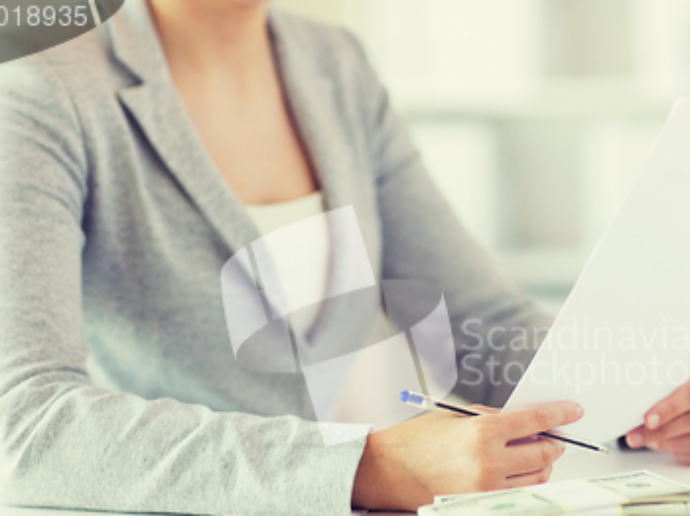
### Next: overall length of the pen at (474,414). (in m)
Judging from the image, the pen at (474,414) is about 0.146 m long.

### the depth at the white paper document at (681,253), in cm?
The white paper document at (681,253) lies at roughly 87.5 cm from the camera.

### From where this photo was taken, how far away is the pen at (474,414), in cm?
The pen at (474,414) lies at roughly 91.9 cm from the camera.

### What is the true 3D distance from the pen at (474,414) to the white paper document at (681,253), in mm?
The vector from the pen at (474,414) to the white paper document at (681,253) has a length of 180 mm.

